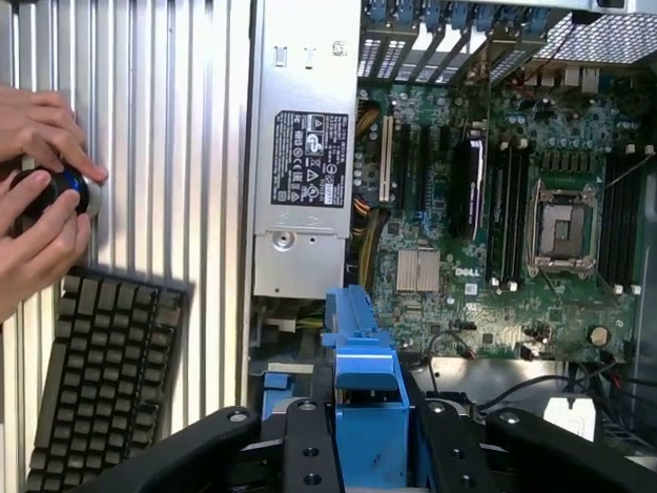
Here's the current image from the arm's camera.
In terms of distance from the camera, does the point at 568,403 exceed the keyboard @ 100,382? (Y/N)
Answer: N.
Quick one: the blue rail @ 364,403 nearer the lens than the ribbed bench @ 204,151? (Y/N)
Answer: Y.
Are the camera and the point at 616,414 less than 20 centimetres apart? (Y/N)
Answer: N.
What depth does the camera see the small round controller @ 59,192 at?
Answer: Approx. 40.3 centimetres.
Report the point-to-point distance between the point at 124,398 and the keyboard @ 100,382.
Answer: Approx. 3.3 centimetres.
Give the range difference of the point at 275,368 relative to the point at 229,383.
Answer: Approx. -16.4 centimetres.
